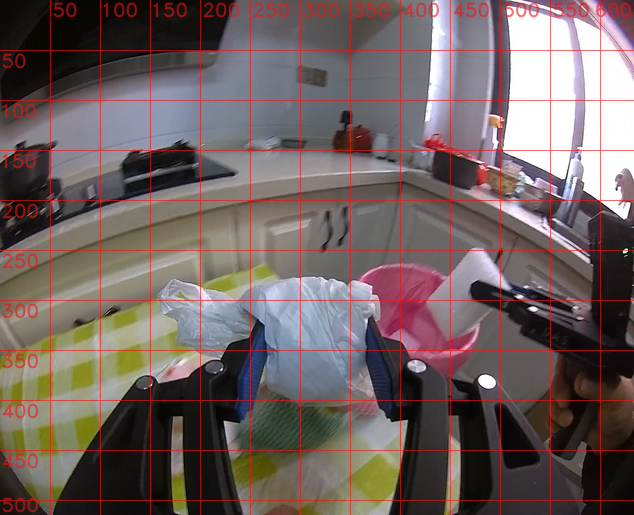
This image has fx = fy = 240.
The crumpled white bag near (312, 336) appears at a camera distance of 11.1 centimetres.
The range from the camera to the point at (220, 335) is 13.0 centimetres.
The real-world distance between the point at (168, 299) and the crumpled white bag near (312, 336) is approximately 9.3 centimetres.
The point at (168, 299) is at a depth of 13.1 centimetres.
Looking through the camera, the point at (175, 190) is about 39.7 centimetres away.
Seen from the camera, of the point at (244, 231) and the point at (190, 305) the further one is the point at (244, 231).
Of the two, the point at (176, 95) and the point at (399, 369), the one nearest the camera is the point at (399, 369).
